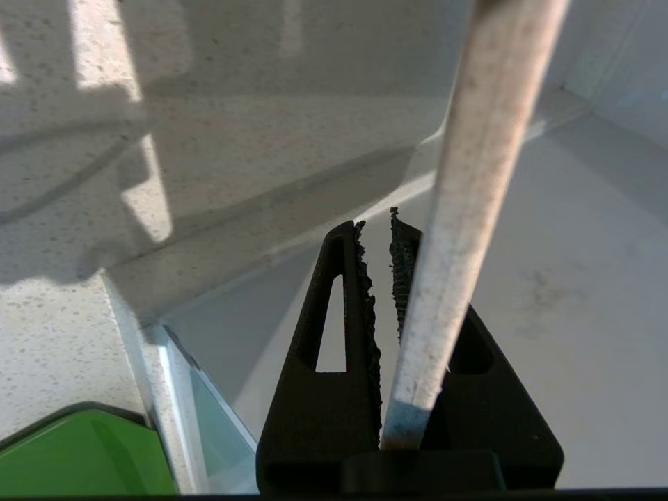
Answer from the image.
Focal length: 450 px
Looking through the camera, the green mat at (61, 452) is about 12.9 inches away.
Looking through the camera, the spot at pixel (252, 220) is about 13.3 inches away.
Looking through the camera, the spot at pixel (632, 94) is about 22.8 inches away.
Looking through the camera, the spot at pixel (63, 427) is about 12.6 inches away.
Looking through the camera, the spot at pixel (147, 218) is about 11.1 inches away.
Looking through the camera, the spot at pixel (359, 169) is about 15.8 inches away.
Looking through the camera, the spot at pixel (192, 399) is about 12.3 inches away.
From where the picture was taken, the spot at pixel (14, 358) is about 10.8 inches away.
